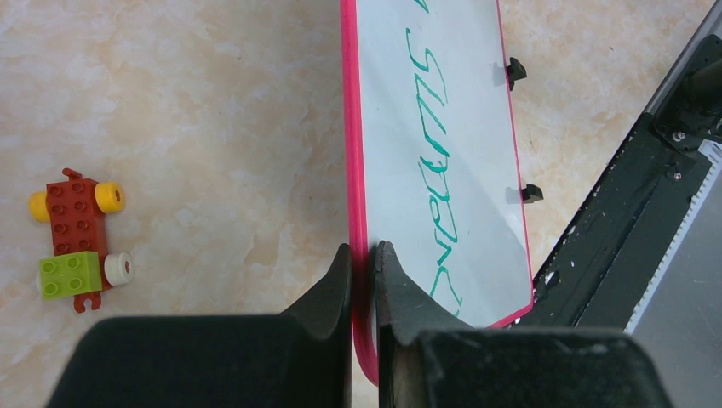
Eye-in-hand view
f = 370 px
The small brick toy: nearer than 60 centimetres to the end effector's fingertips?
Yes
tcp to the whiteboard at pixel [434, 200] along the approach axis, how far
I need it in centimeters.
4.9 centimetres
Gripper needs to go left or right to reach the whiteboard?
Right
